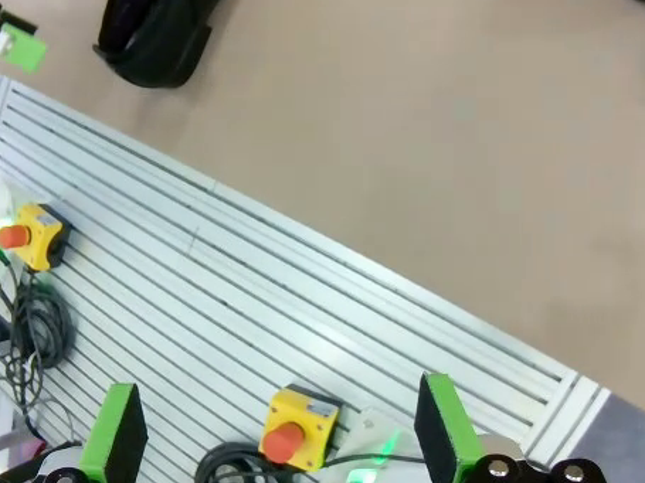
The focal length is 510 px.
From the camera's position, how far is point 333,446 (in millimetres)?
598

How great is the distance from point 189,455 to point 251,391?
163 millimetres

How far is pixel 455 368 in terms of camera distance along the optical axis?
549 mm

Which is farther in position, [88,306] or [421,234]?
[88,306]

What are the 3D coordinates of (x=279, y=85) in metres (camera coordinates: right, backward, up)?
(-0.036, -0.445, 0.139)

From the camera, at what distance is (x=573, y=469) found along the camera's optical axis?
9.6cm

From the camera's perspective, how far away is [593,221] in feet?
1.204

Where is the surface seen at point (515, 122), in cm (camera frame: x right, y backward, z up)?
(15.3, -38.1, 9.3)

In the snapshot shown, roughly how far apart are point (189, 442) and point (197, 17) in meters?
0.567

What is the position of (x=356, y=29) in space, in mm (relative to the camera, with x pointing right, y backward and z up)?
(32, -416, 182)

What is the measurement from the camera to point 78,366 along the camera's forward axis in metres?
0.751

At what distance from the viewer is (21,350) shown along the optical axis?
0.747m

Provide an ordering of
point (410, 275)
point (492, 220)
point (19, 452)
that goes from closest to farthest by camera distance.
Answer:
point (492, 220)
point (410, 275)
point (19, 452)

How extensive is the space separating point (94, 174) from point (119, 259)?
134 mm

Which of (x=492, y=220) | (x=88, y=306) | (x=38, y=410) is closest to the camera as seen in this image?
(x=492, y=220)

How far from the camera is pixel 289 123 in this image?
445 mm

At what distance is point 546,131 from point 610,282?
0.129 m

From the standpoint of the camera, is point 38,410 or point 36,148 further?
point 38,410

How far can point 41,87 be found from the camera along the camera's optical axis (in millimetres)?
550

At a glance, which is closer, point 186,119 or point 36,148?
point 186,119

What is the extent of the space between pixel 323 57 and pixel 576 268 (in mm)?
274

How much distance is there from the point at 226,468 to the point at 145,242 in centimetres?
33.1

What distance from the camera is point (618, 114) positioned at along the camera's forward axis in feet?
1.151
